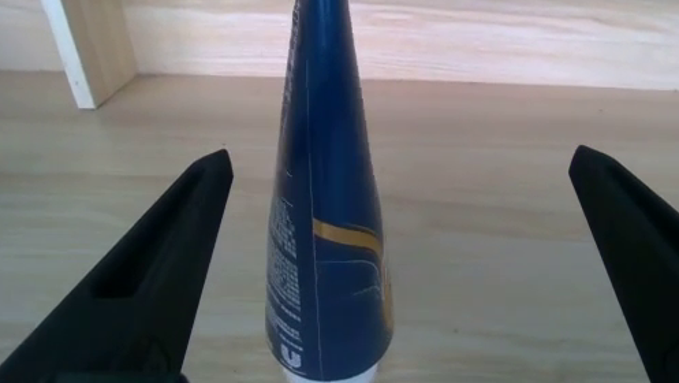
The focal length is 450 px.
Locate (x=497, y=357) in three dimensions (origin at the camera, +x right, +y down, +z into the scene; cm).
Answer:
(7.5, 7.8, 20.6)

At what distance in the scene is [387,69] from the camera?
1.553ft

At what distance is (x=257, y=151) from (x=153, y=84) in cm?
18.9

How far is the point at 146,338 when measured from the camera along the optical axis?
0.075 metres

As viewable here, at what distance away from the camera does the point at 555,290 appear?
0.238 meters

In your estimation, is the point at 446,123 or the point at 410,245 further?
the point at 446,123

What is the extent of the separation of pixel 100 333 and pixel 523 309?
21.0cm

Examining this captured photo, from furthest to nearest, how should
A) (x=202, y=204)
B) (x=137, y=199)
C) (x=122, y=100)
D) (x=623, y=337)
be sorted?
(x=122, y=100), (x=137, y=199), (x=623, y=337), (x=202, y=204)

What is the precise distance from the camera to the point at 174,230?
9.2cm

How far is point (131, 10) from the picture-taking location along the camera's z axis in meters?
0.463

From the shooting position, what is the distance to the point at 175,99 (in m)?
0.448

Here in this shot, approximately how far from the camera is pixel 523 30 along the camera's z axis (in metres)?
0.434

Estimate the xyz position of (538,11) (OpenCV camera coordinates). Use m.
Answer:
(0.198, -0.178, 0.420)

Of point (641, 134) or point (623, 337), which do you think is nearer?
point (623, 337)

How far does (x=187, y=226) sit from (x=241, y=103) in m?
0.361

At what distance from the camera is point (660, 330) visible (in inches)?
3.19

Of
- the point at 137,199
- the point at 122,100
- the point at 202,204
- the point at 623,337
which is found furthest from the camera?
the point at 122,100

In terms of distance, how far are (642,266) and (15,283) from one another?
29.0cm

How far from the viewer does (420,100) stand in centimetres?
43.6

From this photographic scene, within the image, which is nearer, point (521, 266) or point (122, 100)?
point (521, 266)

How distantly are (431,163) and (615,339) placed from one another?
17.6cm

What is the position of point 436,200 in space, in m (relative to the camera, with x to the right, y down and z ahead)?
(0.068, 0.006, 0.305)

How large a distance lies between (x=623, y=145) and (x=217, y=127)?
35.1cm
